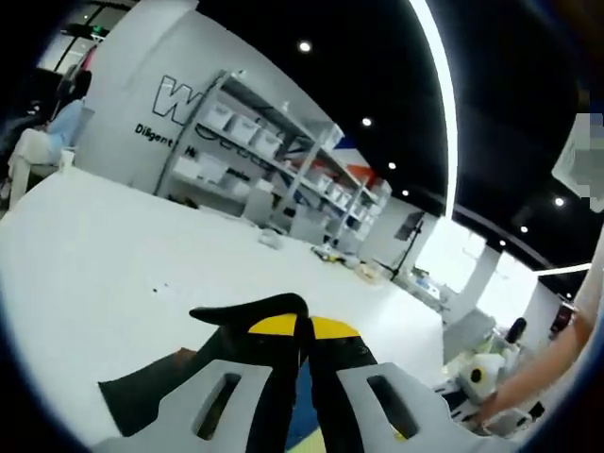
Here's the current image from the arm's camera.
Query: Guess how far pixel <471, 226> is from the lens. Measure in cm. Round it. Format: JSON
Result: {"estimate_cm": 434}
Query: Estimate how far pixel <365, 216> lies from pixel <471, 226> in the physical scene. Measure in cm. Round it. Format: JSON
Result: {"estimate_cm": 343}
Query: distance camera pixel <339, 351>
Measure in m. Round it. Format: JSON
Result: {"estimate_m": 0.07}
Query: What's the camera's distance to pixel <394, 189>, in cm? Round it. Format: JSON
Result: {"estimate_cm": 591}
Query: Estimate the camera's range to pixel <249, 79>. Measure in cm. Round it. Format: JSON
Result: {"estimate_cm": 207}
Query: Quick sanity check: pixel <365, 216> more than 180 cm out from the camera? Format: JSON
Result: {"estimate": true}
